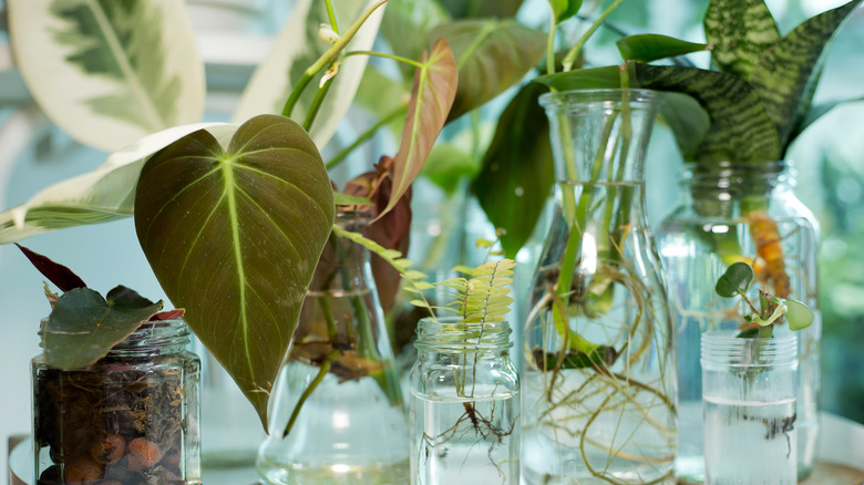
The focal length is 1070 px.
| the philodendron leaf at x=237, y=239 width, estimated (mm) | 74 |
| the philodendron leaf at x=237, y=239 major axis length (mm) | 120 |
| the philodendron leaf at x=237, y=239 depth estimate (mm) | 428 |
